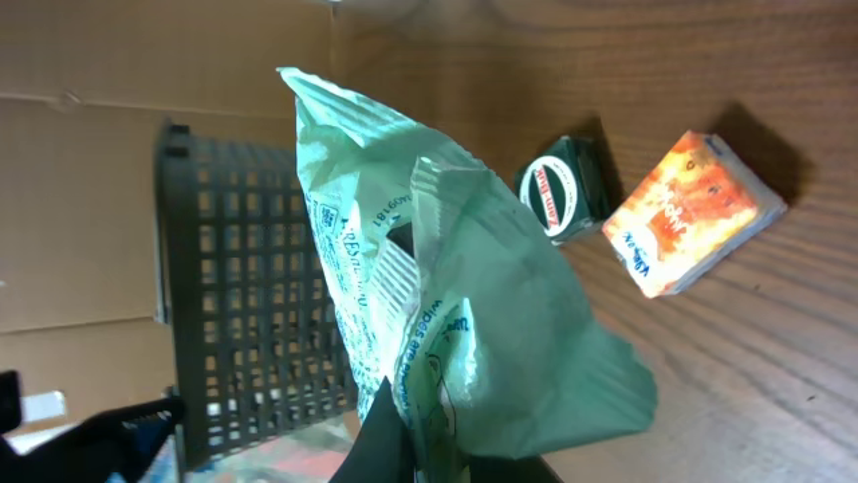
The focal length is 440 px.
1. Say which is nearer to the lens: the orange-and-white packet at x=701, y=203 or the grey basket.
Of the two, the orange-and-white packet at x=701, y=203 and the grey basket, the one nearest the camera is the orange-and-white packet.
2. Can you tell whether the orange-and-white packet at x=701, y=203 is broader than 100 millimeters?
No.
3. Estimate the physical length of the orange-and-white packet at x=701, y=203 from the picture.
The longest measurement of the orange-and-white packet at x=701, y=203 is around 77 millimeters.
4. What's the distance to the mint-green packet at x=465, y=321 from the camera position?
The mint-green packet at x=465, y=321 is at a depth of 61 millimeters.
